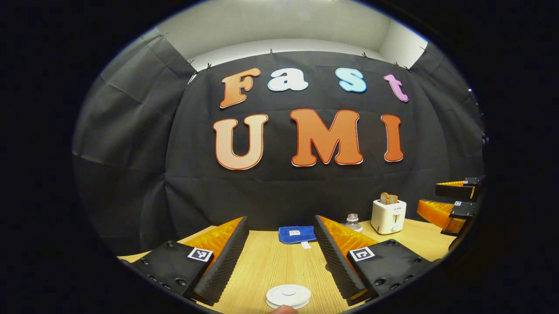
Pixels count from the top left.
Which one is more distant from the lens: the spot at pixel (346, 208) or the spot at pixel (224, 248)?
spot at pixel (346, 208)
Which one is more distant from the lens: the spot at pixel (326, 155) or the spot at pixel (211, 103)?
spot at pixel (211, 103)
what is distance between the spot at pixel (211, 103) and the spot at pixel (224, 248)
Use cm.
93.5
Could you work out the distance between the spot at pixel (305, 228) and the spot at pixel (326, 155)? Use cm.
41.7
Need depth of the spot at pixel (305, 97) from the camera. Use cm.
68.8
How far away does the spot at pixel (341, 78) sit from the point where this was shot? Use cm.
67.6
